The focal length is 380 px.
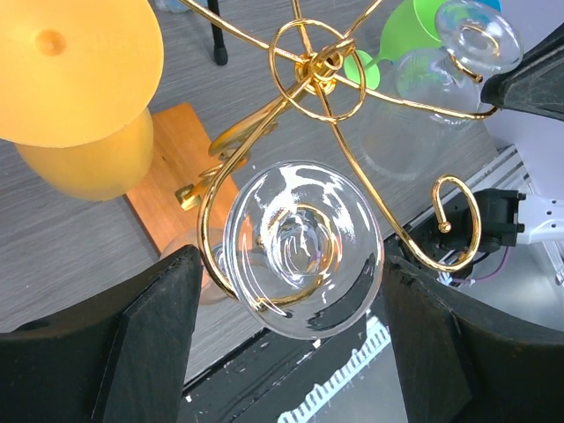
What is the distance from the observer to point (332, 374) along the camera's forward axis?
0.518m

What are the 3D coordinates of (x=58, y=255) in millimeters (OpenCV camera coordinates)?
(-235, 46, 410)

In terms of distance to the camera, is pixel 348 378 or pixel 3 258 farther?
pixel 348 378

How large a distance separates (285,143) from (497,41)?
0.359m

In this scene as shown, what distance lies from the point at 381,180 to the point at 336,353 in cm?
28.0

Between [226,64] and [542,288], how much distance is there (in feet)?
2.450

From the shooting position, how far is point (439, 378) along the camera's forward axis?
8.4cm

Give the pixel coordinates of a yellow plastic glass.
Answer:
[86, 159]

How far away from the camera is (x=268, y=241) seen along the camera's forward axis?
0.435ft

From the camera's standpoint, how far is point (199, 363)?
45.0 cm

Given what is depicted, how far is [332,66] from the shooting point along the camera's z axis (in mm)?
184

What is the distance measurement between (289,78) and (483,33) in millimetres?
387

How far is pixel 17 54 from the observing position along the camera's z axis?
12.8 centimetres

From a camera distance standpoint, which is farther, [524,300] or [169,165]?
[524,300]

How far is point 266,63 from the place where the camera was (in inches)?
22.17

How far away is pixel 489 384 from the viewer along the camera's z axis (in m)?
0.062

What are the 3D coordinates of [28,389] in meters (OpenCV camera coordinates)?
(-0.038, 0.027, 0.058)

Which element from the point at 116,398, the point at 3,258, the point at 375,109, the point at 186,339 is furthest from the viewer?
the point at 375,109
